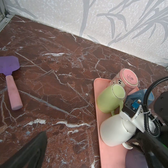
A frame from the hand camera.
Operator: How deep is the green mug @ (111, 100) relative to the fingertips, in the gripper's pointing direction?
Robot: 20.3 centimetres
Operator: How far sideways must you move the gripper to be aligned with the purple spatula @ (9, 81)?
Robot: Left by 25.5 centimetres
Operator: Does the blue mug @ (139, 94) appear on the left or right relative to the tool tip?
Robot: Right
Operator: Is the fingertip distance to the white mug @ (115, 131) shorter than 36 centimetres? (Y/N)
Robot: Y
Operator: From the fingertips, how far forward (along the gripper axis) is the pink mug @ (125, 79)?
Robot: 25.5 centimetres
